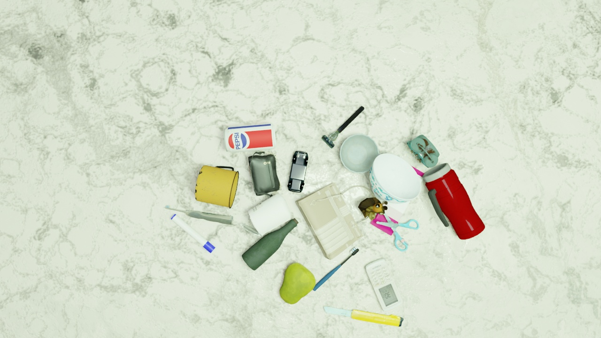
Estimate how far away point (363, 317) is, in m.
1.169
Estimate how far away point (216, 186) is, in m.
1.086
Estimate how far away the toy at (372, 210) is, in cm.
112.2
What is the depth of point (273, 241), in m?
1.125
